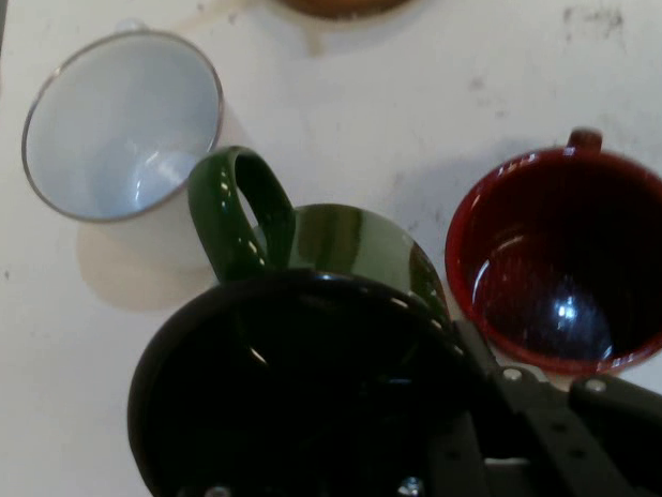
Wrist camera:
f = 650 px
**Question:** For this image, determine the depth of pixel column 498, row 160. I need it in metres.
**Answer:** That's 0.379m.

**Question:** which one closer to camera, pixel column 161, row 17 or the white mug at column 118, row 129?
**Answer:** Going with the white mug at column 118, row 129.

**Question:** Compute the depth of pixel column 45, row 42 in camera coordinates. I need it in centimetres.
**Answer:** 48.7cm.

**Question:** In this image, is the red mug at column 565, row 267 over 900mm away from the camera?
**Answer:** no

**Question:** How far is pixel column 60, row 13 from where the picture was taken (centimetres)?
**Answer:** 49.3cm from the camera.

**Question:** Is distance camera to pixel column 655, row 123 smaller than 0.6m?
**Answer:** yes

